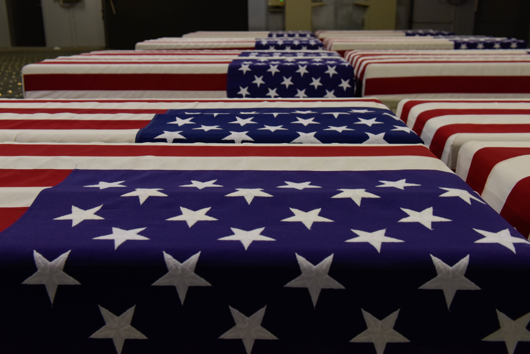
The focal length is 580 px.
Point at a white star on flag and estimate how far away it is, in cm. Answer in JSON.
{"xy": [450, 278], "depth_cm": 86.2}
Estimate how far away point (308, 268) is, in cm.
86.4
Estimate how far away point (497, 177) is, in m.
1.025
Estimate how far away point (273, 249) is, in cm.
87.0
